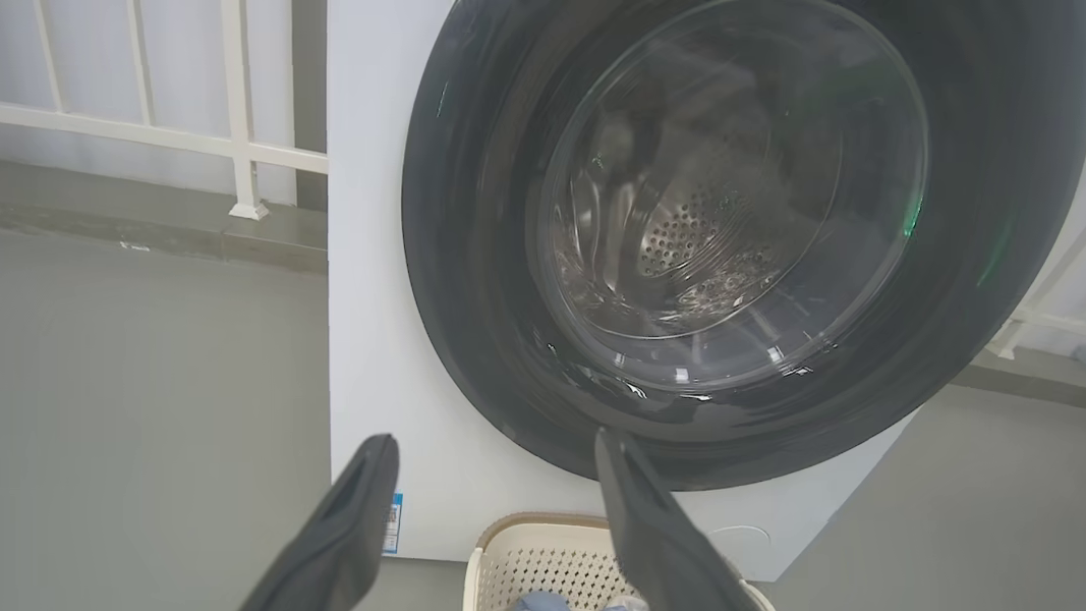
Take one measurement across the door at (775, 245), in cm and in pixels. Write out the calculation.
Physical size ≈ 46.8 cm
Opposite edges: (403, 245), (1049, 245)
Apparent size = 1049 - 403 = 646 px
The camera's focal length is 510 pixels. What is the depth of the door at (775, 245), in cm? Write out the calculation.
Distance from the camera = focal length * physical size / apparent size = 510 * 46.8 / 646 = 36.9 cm
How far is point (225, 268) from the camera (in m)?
1.098
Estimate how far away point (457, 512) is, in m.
0.547
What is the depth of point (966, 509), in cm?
91.9
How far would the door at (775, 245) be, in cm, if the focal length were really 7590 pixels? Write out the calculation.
Distance from the camera = focal length * physical size / apparent size = 7590 * 46.8 / 646 = 549.9 cm
